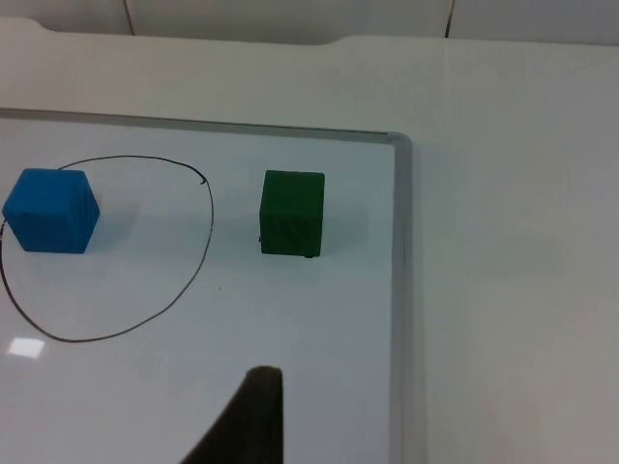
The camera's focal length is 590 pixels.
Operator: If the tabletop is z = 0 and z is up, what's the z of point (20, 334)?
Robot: Its height is 0.0 centimetres.
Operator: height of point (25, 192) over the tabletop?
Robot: Its height is 5.5 centimetres.
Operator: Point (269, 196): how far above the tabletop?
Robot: It's 5.5 centimetres up.
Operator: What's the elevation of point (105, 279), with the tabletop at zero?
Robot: Its height is 0.0 centimetres.
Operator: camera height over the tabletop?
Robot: It's 37.0 centimetres up.
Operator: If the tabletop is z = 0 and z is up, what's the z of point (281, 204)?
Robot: Its height is 5.5 centimetres.
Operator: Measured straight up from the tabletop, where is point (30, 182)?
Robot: Its height is 5.5 centimetres.
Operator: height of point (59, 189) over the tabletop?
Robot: Its height is 5.4 centimetres.
